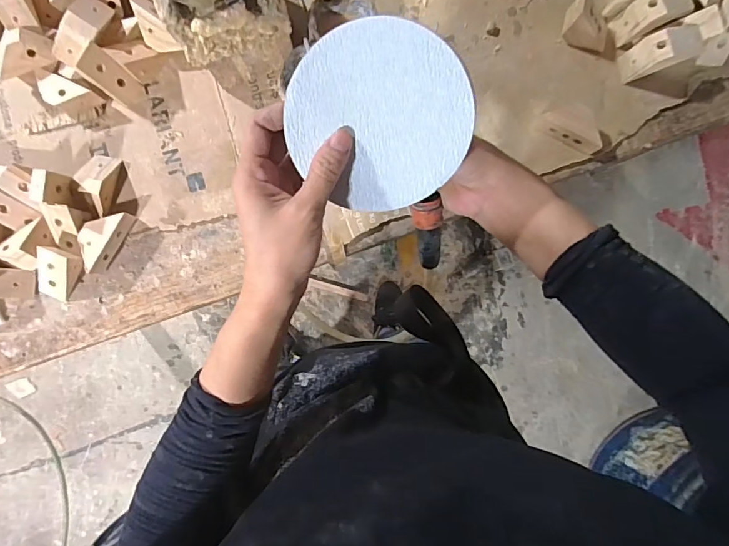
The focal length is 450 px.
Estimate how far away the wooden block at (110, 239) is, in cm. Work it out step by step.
Endpoints: (124, 212), (86, 273)
Actual size ≈ 9.0 cm
Size in pixels = sqrt((124 - 86)^2 + (273 - 212)^2) = 72 px
Depth = focal length * actual size / size in pixels = 450 * 9.0 / 72 = 56.2 cm
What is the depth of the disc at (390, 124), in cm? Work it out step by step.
Endpoints: (379, 15), (379, 212)
Actual size ≈ 13.1 cm
Size in pixels = 212 - 15 = 197 px
Depth = focal length * actual size / size in pixels = 450 * 13.1 / 197 = 29.9 cm
